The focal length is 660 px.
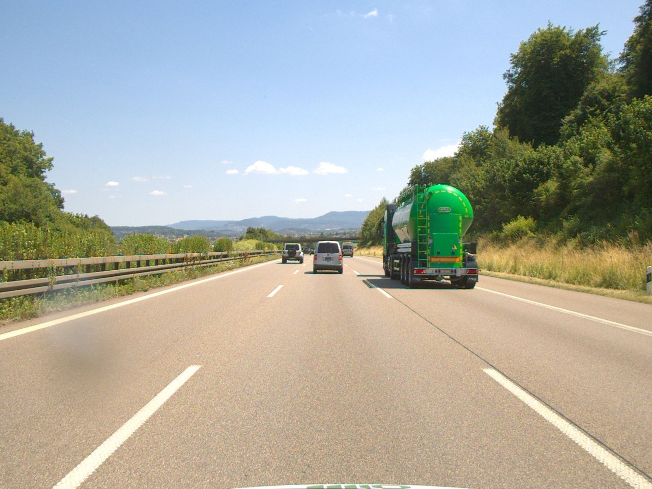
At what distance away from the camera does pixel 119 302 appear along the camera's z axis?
58.0ft

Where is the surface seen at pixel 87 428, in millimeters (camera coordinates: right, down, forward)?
(-1993, 1461, 5497)

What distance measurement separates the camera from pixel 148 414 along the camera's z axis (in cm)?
598

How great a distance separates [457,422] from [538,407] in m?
1.06

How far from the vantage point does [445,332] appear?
11.8 meters

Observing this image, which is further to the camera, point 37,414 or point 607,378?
point 607,378

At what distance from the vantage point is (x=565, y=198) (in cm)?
4714

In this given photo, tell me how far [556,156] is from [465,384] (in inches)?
1688

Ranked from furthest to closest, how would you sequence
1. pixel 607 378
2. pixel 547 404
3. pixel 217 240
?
pixel 217 240 > pixel 607 378 > pixel 547 404

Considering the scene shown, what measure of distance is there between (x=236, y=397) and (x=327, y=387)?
41.5 inches

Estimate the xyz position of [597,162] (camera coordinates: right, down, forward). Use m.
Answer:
(17.73, -5.13, 43.06)

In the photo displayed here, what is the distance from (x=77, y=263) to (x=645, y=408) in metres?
15.3

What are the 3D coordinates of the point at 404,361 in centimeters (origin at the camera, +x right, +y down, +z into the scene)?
(105, 150, 883)

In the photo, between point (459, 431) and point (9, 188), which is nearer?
point (459, 431)

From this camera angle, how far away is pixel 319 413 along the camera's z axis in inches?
237

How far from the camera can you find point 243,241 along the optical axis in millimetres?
68599

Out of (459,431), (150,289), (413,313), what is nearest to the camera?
(459,431)

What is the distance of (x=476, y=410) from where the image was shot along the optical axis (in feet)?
20.3

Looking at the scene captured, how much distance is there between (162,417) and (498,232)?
52610 millimetres

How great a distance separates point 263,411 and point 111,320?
8.26 metres

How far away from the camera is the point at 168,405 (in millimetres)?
6282

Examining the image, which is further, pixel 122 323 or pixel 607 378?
pixel 122 323

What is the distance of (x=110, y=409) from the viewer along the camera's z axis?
612cm
